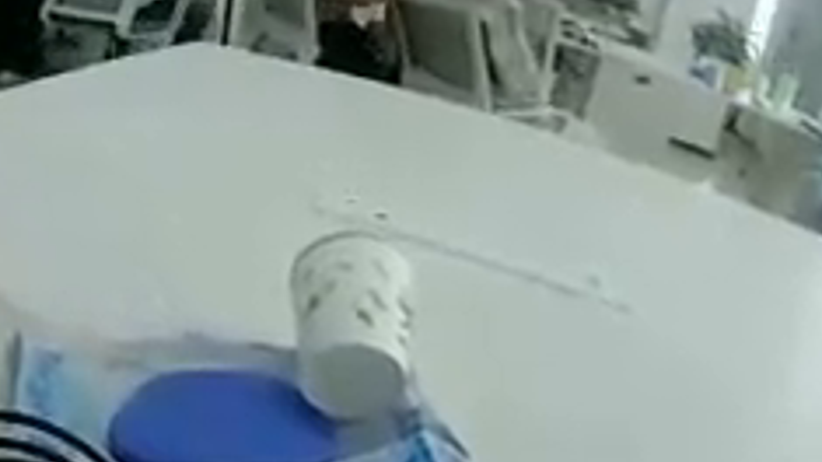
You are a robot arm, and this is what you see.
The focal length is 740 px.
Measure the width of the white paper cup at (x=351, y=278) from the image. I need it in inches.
Something like 2.2 in.
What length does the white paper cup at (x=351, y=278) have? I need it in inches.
Somewhere around 3.8 in.
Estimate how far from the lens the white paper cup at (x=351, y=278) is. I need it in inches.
I'd say 14.8 in.
